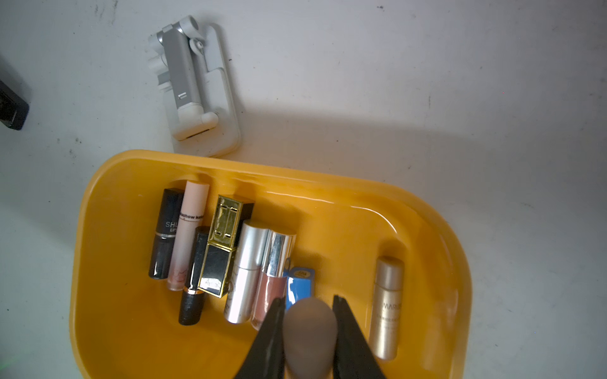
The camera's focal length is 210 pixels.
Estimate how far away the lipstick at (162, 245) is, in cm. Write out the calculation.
Physical span ≈ 7.7 cm
Edges: (156, 278), (174, 188)
Apparent span = √((174 − 156)² + (278 − 188)²) = 92 px
Distance from the camera = focal length × physical span ÷ apparent span = 210 × 7.7 ÷ 92 = 17.6 cm
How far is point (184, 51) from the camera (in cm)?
17.7
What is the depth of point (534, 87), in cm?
14.7
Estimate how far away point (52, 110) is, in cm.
24.0
